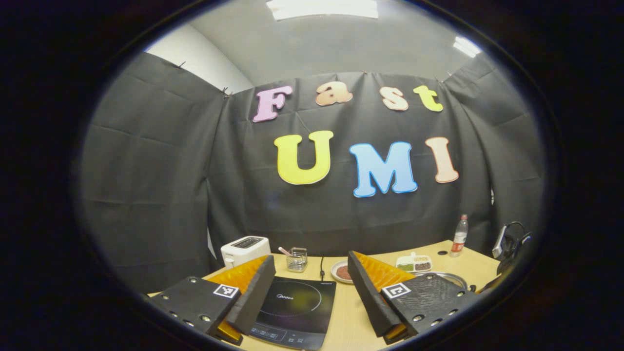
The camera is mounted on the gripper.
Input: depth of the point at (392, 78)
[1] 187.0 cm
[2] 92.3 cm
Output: 2
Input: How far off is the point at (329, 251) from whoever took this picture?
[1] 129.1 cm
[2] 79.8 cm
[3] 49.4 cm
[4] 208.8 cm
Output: 2
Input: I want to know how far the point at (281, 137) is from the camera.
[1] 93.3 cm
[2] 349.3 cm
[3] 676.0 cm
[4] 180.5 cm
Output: 1
